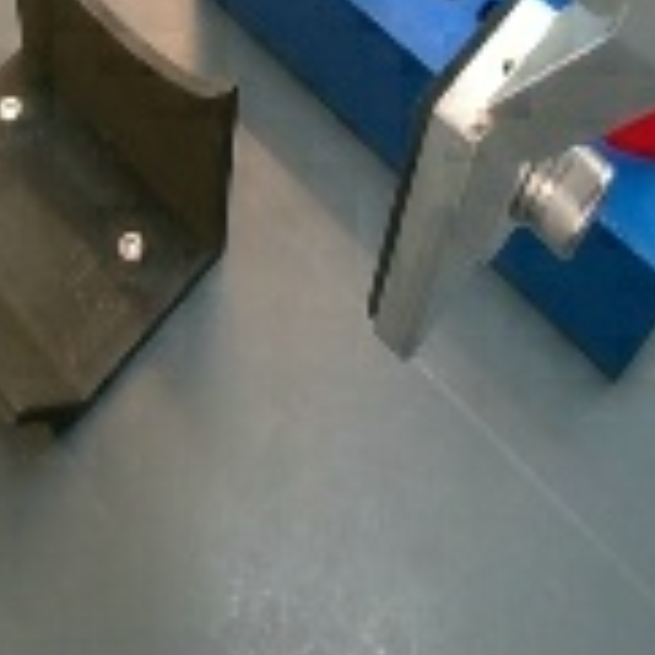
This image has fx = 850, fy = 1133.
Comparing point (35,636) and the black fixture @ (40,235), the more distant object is the black fixture @ (40,235).
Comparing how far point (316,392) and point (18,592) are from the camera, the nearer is point (18,592).
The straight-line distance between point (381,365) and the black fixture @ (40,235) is 13.9cm.
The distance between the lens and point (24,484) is 29.1cm.
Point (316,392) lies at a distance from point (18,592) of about 12.1cm.
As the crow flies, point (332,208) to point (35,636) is 17.4cm.
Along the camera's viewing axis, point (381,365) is 33.5cm out.
